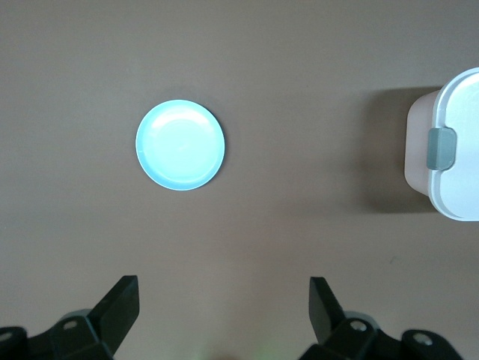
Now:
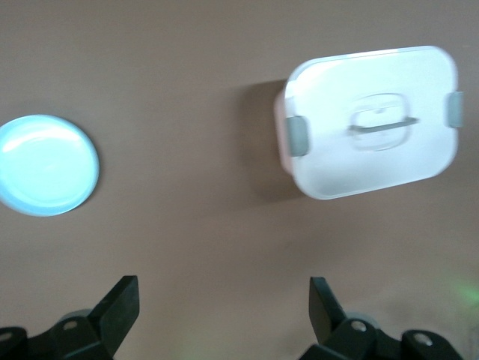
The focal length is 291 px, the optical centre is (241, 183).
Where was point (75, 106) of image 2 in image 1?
[214, 94]
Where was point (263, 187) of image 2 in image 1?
[378, 196]
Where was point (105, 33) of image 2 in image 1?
[252, 29]
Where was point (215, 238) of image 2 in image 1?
[319, 239]
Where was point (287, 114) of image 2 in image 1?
[435, 124]
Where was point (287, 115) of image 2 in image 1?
[436, 125]
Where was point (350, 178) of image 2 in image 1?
out of view
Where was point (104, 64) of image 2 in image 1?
[246, 58]
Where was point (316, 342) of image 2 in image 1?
on the gripper
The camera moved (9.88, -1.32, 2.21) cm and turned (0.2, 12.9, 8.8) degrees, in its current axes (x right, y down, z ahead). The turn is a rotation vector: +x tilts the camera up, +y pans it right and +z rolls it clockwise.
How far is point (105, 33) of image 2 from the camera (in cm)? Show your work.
Match in image 1: (252, 29)
Lens distortion: small
Without the rotation = (252, 29) rotated by (-0.2, -12.9, -8.8) degrees = (162, 32)
Shift in x = 162 - 105 = 57 px
Pixels from centre = 162 - 241 = -79 px
Depth = (focal length × move right - pixels from centre × move ahead) / shift = (291 × 9.88 - (-79) × 2.21) / 57 = (2875.08 - (-174.59)) / 57 = 3049.67 / 57 = 53.5 cm
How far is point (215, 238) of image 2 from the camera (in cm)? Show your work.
Match in image 1: (319, 239)
Lens distortion: small
Without the rotation = (319, 239) rotated by (-0.2, -12.9, -8.8) degrees = (259, 231)
Shift in x = 259 - 215 = 44 px
Pixels from centre = 259 - 241 = 18 px
Depth = (focal length × move right - pixels from centre × move ahead) / shift = (291 × 9.88 - 18 × 2.21) / 44 = (2875.08 - 39.78) / 44 = 2835.3 / 44 = 64.4 cm
